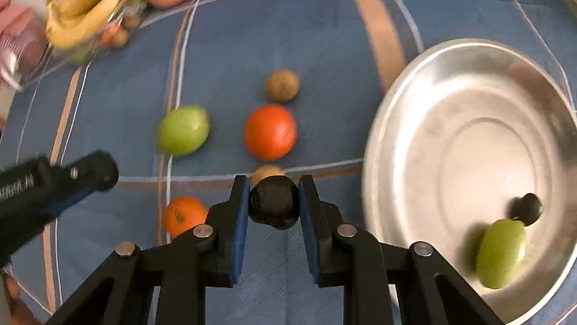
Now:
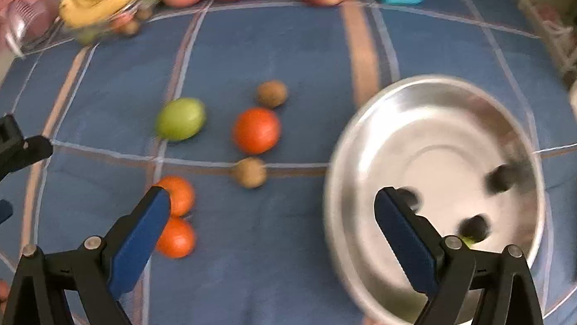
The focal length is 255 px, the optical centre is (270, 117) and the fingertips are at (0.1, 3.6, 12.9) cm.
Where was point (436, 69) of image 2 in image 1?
[461, 31]
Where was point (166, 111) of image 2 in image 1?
[167, 123]
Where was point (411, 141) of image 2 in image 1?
[449, 118]
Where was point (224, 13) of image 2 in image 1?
[217, 4]
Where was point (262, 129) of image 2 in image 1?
[277, 129]
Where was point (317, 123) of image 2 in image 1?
[339, 112]
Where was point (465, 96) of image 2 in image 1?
[499, 59]
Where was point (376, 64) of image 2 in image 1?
[395, 35]
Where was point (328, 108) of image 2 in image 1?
[349, 92]
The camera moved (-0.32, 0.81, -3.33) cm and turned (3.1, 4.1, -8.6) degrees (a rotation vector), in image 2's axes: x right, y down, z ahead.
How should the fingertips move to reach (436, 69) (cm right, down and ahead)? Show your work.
Match in image 1: (461, 31)
Lens distortion: too large to triangulate
Depth by eye ≈ 23.2 cm
Right of the camera ≈ 18.0 cm
Down from the camera ≈ -5.2 cm
From the fingertips = (right, down, depth) − fingertips = (18.0, -5.2, 23.2) − (0.1, 3.6, 12.9) = (17.9, -8.8, 10.3) cm
Is that point where the fingertips would close? no
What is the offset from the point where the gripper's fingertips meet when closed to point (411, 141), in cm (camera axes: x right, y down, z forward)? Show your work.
Match in image 1: (449, 118)
Lens distortion: too large to triangulate
Depth by eye ≈ 20.6 cm
Right of the camera ≈ 12.8 cm
Down from the camera ≈ 2.2 cm
From the fingertips = (right, down, depth) − fingertips = (12.8, 2.2, 20.6) − (0.1, 3.6, 12.9) = (12.7, -1.4, 7.7) cm
Is that point where the fingertips would close? no
